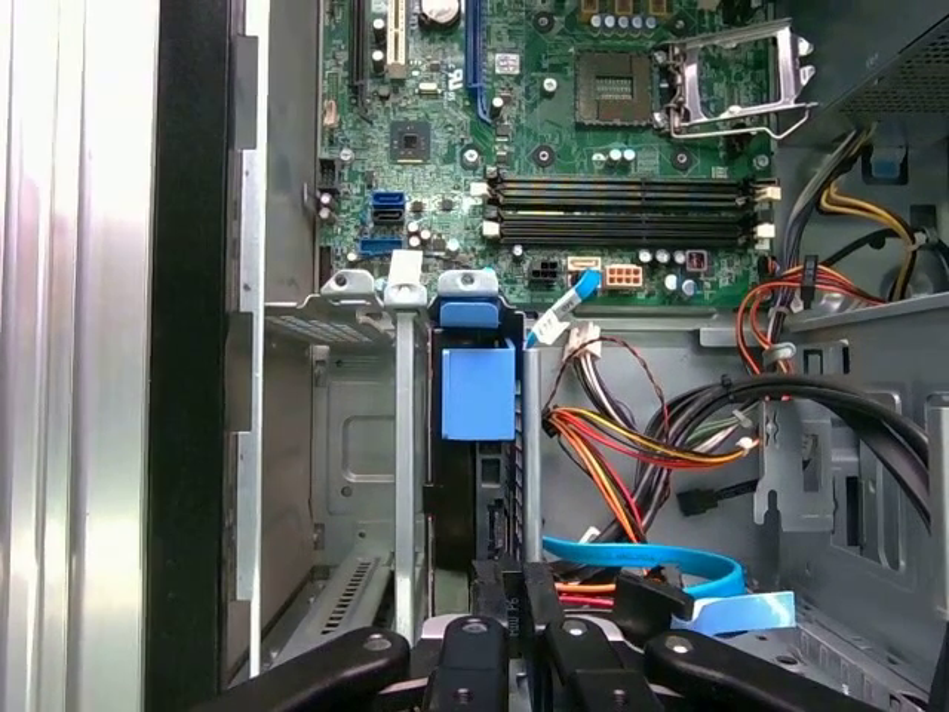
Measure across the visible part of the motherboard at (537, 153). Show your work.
Physical size ≈ 24.3 cm
Endpoints: (321, 153), (770, 153)
Size in the image = 770 − 321 = 449 px
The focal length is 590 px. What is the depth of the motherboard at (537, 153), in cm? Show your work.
Distance from the camera = focal length × physical size ÷ size in the image = 590 × 24.3 ÷ 449 = 31.9 cm
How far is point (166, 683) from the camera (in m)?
0.146
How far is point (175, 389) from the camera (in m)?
0.150
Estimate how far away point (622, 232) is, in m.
0.307
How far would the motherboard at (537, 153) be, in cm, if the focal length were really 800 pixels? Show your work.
Distance from the camera = focal length × physical size ÷ size in the image = 800 × 24.3 ÷ 449 = 43.3 cm
